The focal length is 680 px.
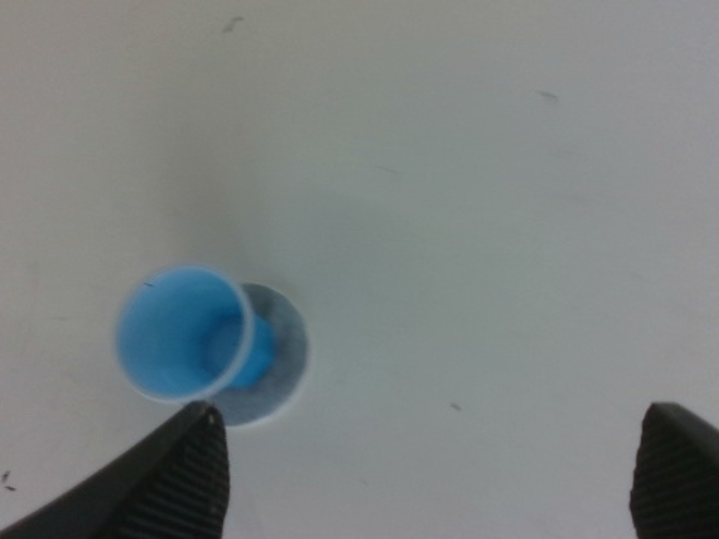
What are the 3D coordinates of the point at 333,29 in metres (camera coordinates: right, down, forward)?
(-0.018, -0.166, 0.471)

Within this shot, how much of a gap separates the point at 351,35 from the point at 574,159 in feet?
0.573

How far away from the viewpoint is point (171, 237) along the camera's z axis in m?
0.454

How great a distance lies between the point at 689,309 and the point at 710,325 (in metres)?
0.014

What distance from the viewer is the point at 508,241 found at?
412mm

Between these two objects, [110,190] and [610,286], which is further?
[110,190]

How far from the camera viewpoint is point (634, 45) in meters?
0.428

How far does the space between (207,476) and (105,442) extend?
0.353 m

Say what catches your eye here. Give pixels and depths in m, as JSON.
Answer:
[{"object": "cup", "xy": [189, 336], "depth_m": 0.399}, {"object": "mat", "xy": [282, 360], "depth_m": 0.416}]

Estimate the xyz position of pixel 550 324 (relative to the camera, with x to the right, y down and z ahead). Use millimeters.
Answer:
(113, 32, 395)

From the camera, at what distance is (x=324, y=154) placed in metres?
0.449

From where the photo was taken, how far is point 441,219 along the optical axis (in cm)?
42.3

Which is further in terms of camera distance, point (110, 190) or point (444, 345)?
point (110, 190)

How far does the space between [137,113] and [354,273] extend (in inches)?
7.79

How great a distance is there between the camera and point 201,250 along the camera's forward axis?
448mm

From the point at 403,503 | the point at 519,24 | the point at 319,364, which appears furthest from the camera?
the point at 519,24

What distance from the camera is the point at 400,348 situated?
408mm

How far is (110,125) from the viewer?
1.590ft
